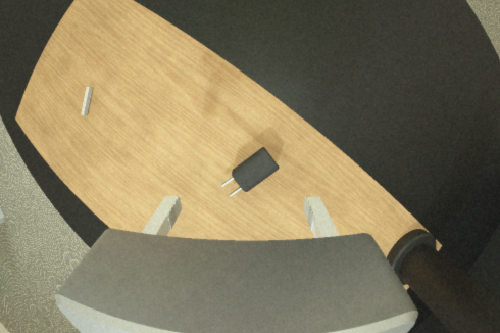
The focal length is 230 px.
**What move in the plane normal to the approach direction makes the tool tip face the driver bit head-on? In centimeters, please.**
Jog 18.5 cm left and 7.2 cm up.

**For a student exercise: find the displacement, in the gripper frame, from the fingertips to the plug. In centimeters, please.**
0.8 cm right, 0.3 cm up and 5.3 cm forward in the hand's frame.

**How far away is the surface at (286,223) from the hand's fingertips? In centimeters, please.**
It measures 10.4 cm.

